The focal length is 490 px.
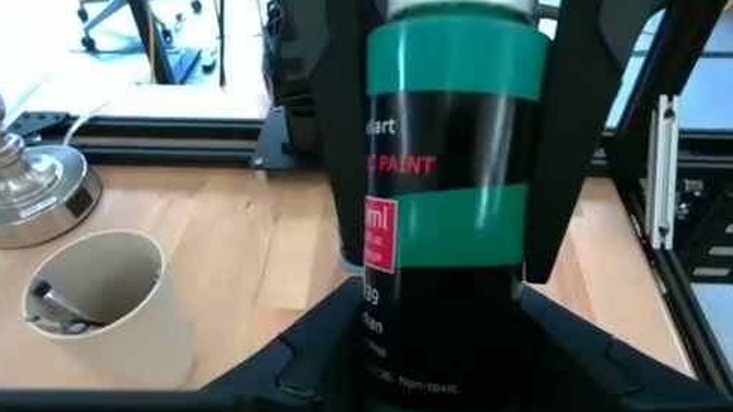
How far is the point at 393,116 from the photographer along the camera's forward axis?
0.079 meters

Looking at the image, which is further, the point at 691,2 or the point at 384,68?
the point at 691,2

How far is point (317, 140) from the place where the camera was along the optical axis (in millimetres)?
546

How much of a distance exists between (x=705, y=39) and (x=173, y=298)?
50.0cm

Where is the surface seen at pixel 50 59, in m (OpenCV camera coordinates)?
(-1.628, -0.757, 2.541)

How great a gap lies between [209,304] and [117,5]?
113.41 inches

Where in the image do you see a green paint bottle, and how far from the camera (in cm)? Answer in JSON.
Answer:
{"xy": [447, 223], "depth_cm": 7.6}

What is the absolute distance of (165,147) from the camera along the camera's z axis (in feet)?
1.923

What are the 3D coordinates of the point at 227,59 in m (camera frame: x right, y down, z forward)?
(-0.687, -0.726, 2.424)

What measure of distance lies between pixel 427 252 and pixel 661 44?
48.3cm

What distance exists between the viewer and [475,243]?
0.076 meters

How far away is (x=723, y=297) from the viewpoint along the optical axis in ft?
4.561

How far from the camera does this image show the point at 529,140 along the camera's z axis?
0.255 ft

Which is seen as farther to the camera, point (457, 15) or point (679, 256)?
point (679, 256)

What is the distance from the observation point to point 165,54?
2170 mm

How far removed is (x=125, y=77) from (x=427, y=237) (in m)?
2.677

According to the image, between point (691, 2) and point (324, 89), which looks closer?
point (324, 89)

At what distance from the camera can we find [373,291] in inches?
3.27
